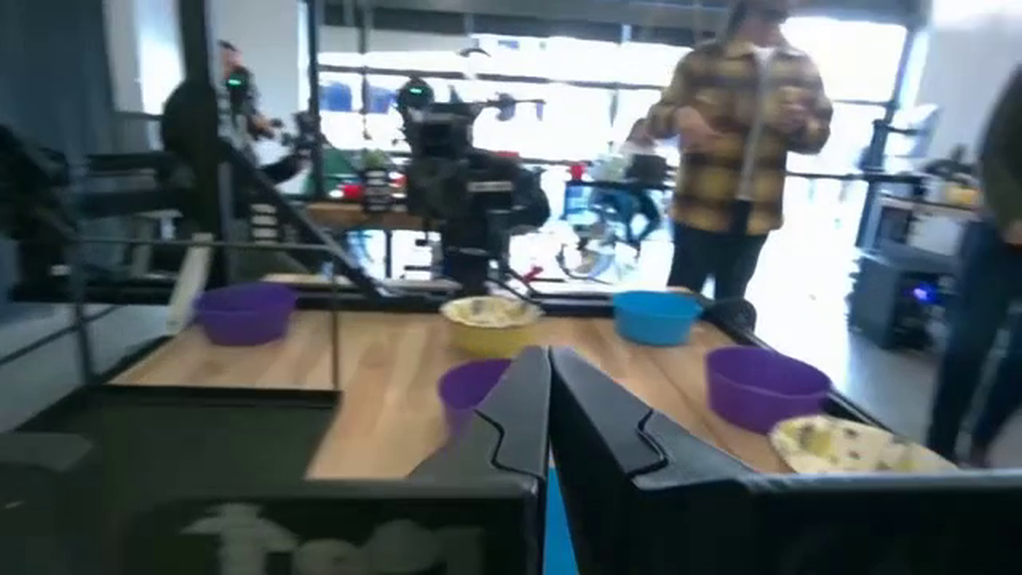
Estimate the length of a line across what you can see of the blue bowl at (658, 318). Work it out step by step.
Actual size: about 10.0 cm
Opposite edges: (615, 316), (694, 321)
Apparent size = sqrt((694 - 615)^2 + (321 - 316)^2) = 79 px
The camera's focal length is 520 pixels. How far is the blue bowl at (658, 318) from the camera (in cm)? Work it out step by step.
Depth = focal length * actual size / apparent size = 520 * 10.0 / 79 = 65.8 cm
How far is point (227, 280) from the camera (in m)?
0.726
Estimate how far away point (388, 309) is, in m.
0.766
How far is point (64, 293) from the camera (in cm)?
74.4
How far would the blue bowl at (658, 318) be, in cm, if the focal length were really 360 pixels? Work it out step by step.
Depth = focal length * actual size / apparent size = 360 * 10.0 / 79 = 45.6 cm
